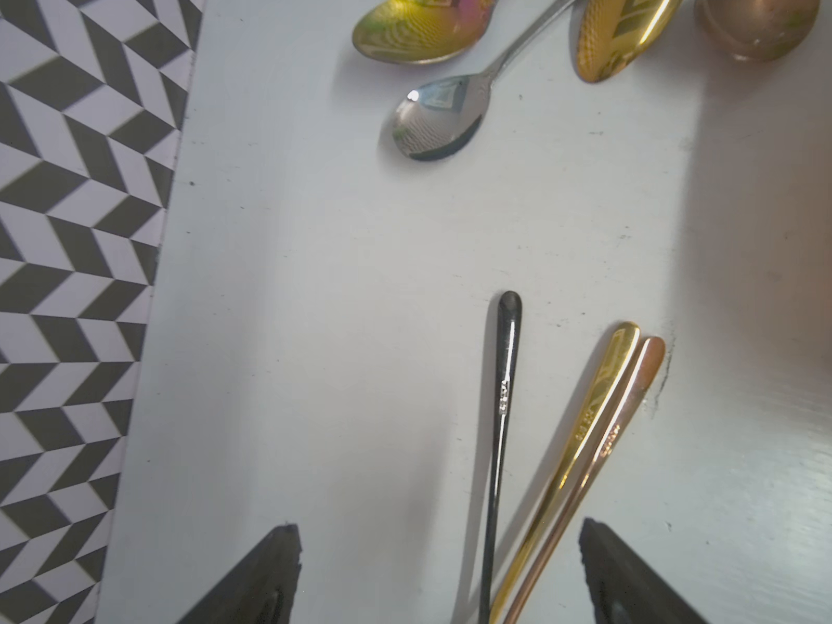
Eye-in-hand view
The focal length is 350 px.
the silver spoon at (438, 115) depth value (mm)	182
delta to the rainbow-tinted metal spoon at (410, 31) (gripper frame) (mm; count right and down and forward as positive)	-4, -137, 168
the silver spoon at (438, 115) left or right of hand	right
lateral gap to the gold spoon at (622, 24) (mm; count right as positive)	91
